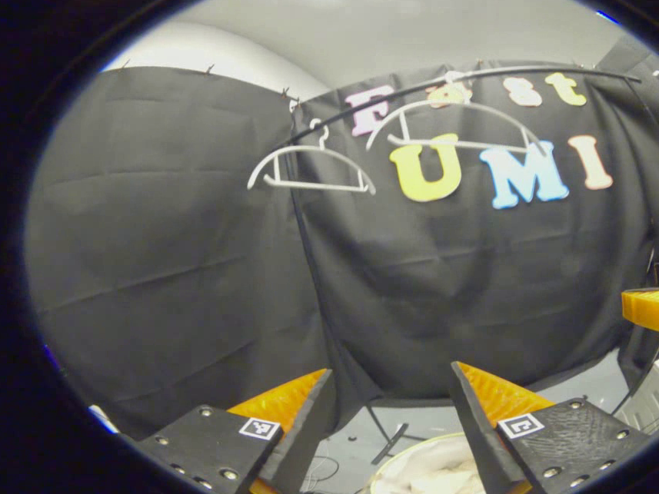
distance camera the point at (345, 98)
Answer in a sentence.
Seen from the camera, the point at (345, 98) lies at a depth of 121 centimetres.

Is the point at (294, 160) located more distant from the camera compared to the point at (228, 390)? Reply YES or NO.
YES.

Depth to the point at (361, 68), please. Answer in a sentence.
As far as I can tell, the point at (361, 68) is 217 centimetres from the camera.

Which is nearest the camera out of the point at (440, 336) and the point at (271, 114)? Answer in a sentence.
The point at (440, 336) and the point at (271, 114) differ in depth, and the closer of them is the point at (440, 336).

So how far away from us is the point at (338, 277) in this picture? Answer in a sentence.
The z-distance from the camera to the point at (338, 277) is 113 centimetres.

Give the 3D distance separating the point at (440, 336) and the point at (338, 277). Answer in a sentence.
From the point at (440, 336) to the point at (338, 277) it is 55 centimetres.

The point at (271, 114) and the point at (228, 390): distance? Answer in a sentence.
The distance separating the point at (271, 114) and the point at (228, 390) is roughly 155 centimetres.

